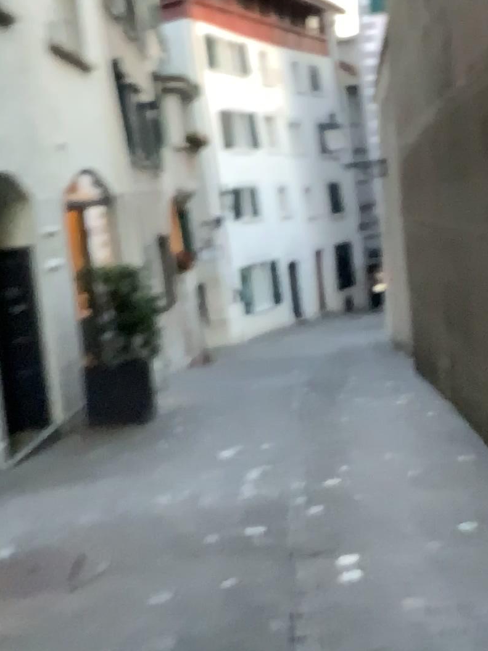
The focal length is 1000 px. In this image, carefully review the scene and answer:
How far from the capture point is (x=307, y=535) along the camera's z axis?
15.8 feet

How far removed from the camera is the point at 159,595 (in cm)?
424

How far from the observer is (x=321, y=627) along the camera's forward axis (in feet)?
12.2

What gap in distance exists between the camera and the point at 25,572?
187 inches
